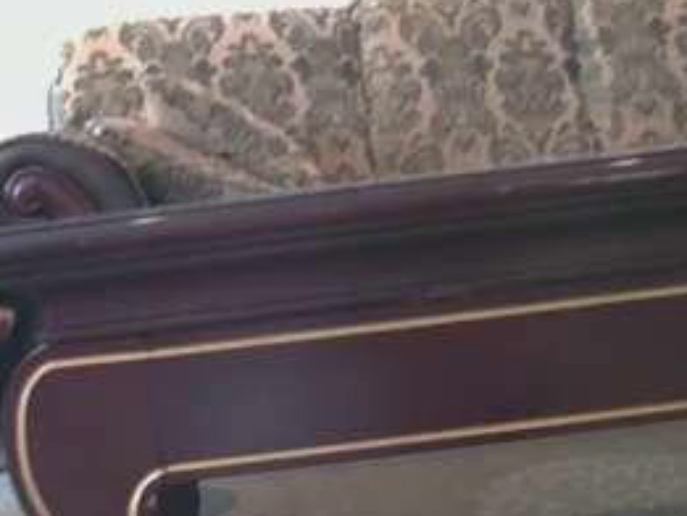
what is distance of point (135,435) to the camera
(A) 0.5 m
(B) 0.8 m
(B) 0.8 m
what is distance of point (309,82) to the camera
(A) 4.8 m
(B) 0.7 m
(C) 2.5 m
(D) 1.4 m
(C) 2.5 m
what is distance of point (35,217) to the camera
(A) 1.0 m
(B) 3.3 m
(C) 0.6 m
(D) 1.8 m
(D) 1.8 m
